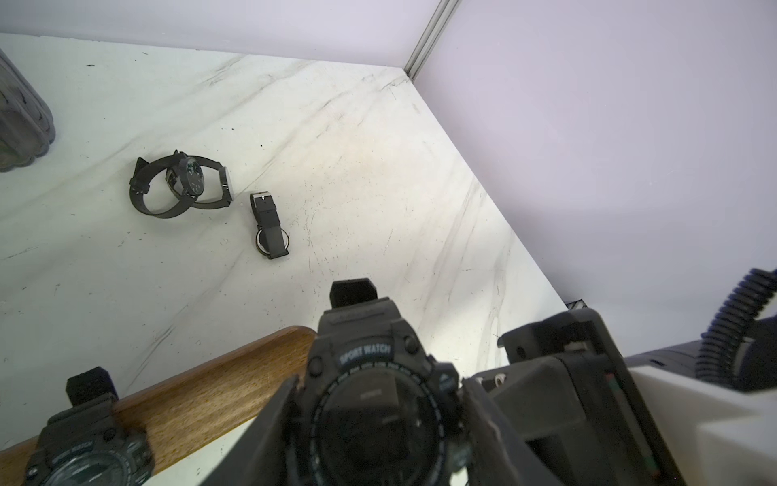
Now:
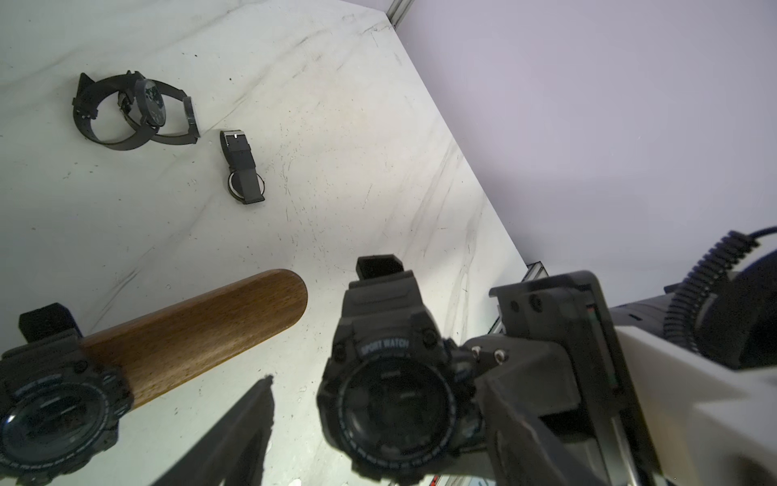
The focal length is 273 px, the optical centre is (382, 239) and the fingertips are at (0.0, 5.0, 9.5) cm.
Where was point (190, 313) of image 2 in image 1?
[211, 375]
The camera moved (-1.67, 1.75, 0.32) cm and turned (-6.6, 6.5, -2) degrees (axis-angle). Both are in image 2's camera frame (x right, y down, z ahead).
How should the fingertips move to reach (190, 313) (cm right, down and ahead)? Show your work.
Same point in image 1: (211, 375)
Lens distortion: small, but non-square pixels can throw off triangulation
Estimated depth ≈ 19.1 cm
Right of the camera ≈ -13.4 cm
Down from the camera ≈ 4.8 cm
From the fingertips = (right, down, depth) - fingertips = (-13.4, 4.8, 19.1) - (0.0, 5.0, 9.5) = (-13.4, -0.2, 9.6) cm
If I closed now, would that point be between the fingertips? no
